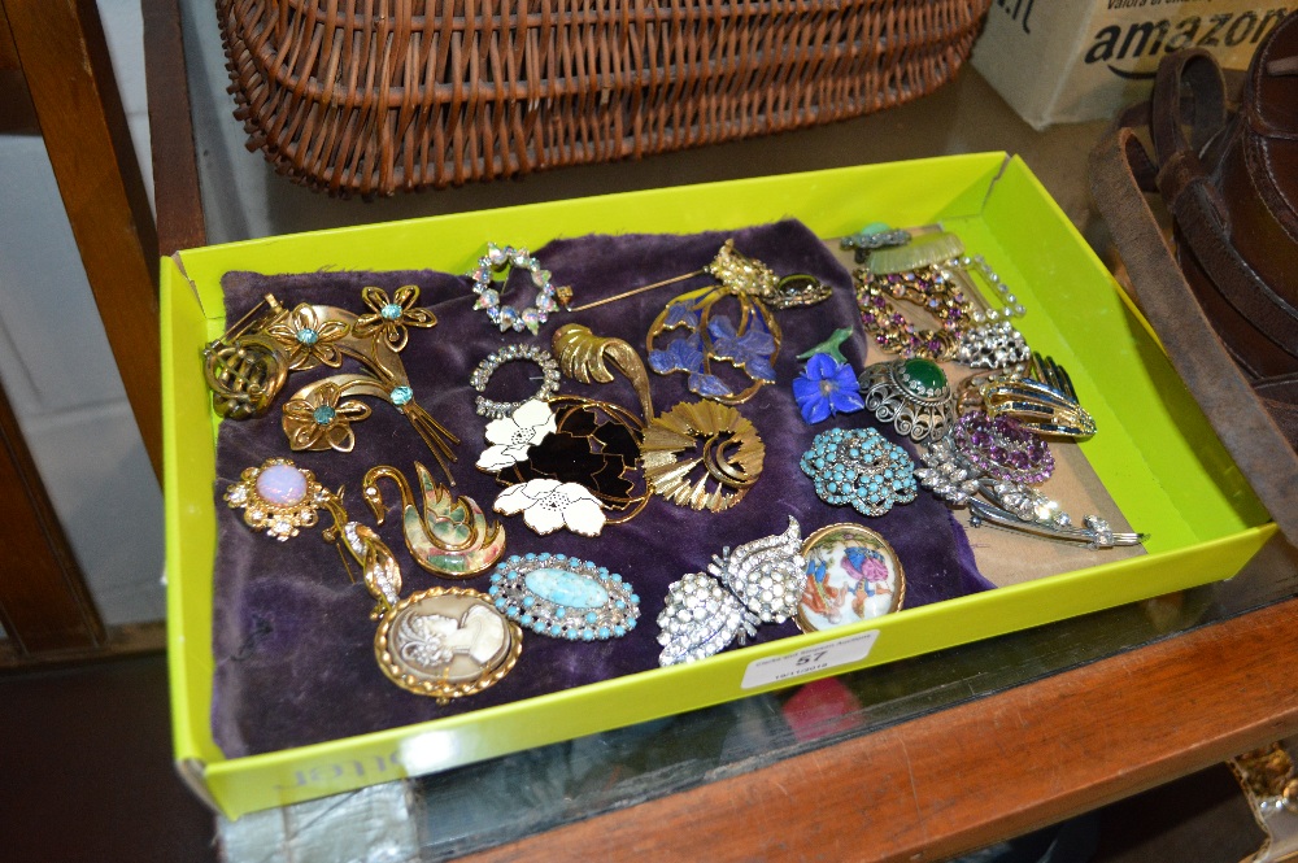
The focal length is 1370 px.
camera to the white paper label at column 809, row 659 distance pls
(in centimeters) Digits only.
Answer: 43.1
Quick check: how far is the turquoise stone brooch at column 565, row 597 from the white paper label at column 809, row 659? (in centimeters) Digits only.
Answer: 8.2
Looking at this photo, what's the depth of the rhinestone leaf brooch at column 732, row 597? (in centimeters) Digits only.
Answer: 45.9
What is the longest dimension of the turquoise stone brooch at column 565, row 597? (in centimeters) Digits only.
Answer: 5.0
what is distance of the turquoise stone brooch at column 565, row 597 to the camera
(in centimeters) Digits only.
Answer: 44.8
